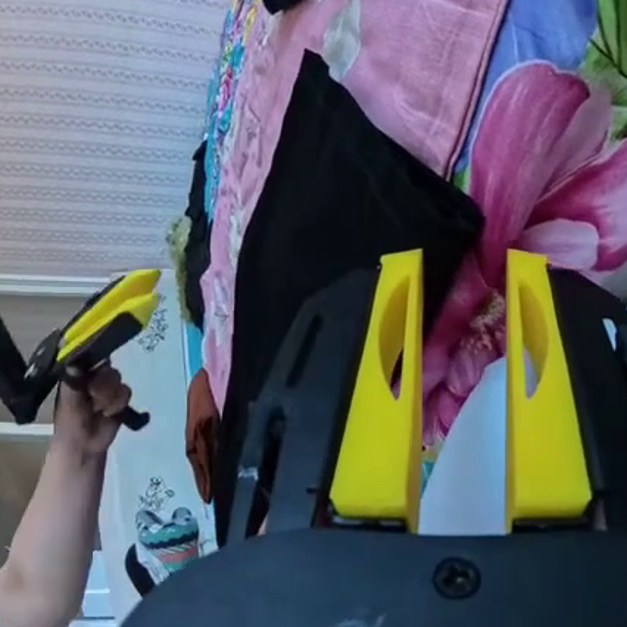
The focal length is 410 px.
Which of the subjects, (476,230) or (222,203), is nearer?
(476,230)

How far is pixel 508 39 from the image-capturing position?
0.420ft

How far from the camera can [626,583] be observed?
3.7 cm

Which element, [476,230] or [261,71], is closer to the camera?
[476,230]

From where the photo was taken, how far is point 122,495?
1503mm

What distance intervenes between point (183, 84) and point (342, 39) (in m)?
1.847

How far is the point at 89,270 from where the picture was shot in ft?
7.571

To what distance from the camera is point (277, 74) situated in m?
0.439

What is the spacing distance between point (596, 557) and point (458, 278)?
0.160 metres

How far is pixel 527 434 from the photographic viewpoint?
0.064 metres

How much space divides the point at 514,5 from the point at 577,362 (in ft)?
0.473

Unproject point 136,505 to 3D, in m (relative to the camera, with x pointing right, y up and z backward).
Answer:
(-0.709, -0.714, -1.487)

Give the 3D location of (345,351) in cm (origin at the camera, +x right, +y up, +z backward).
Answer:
(0.6, -0.8, -8.9)

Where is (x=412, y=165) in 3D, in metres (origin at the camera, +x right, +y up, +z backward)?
(0.045, 0.070, -0.185)

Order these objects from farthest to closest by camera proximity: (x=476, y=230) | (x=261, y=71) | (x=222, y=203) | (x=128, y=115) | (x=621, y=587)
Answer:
(x=128, y=115), (x=222, y=203), (x=261, y=71), (x=476, y=230), (x=621, y=587)

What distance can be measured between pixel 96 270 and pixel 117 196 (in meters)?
0.484

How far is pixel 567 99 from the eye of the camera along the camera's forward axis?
0.407 feet

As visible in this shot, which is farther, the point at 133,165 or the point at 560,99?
the point at 133,165

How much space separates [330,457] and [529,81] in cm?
14.8

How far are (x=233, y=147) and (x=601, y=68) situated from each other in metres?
0.688

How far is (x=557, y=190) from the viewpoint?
15.7cm

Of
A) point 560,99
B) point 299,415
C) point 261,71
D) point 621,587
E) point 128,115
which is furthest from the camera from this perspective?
point 128,115

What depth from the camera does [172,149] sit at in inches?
78.12
